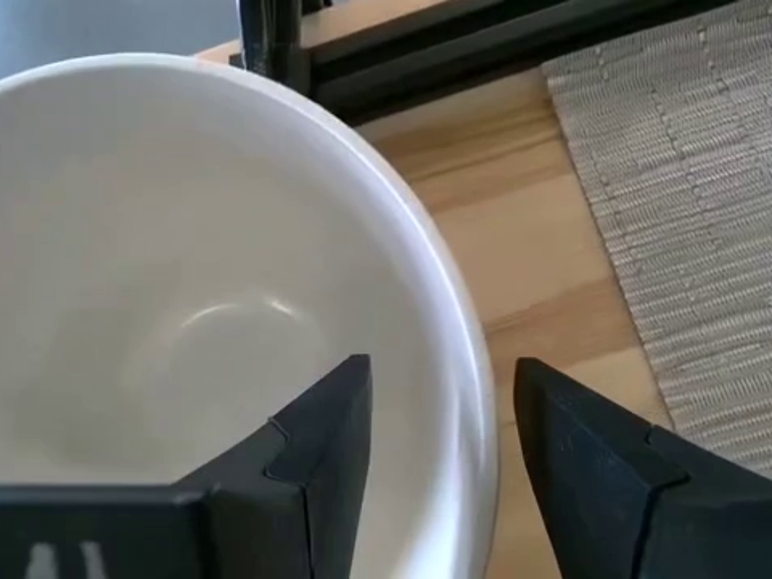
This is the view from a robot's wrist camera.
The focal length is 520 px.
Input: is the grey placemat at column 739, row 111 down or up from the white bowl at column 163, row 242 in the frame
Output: Up.
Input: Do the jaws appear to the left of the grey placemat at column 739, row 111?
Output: Yes.
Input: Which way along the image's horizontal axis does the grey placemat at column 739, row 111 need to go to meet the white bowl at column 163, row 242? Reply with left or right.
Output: Left.
